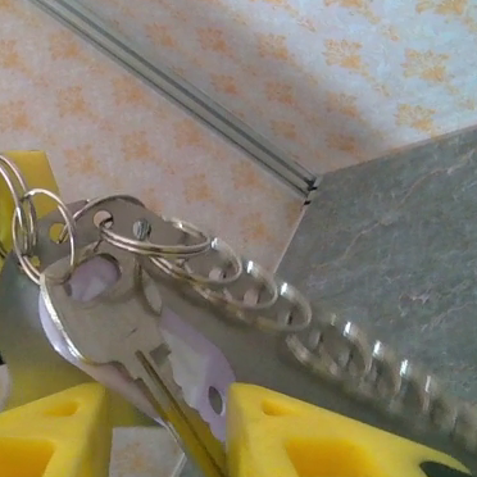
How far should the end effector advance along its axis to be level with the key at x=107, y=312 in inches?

0.3 inches

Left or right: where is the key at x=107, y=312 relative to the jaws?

left

